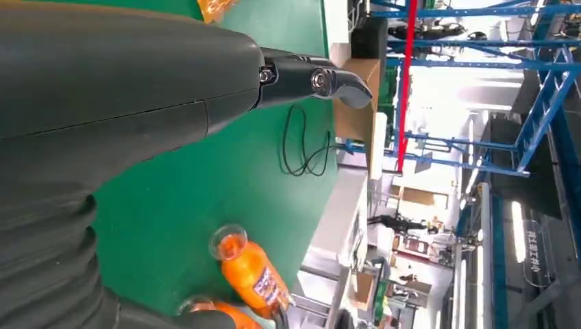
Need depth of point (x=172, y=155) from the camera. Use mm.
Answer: Approx. 383 millimetres.
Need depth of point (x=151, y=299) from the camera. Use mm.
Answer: Approx. 383 millimetres.
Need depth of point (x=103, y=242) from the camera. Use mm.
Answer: Approx. 310 millimetres.
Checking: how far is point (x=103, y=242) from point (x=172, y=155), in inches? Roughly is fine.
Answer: Approx. 5 inches.
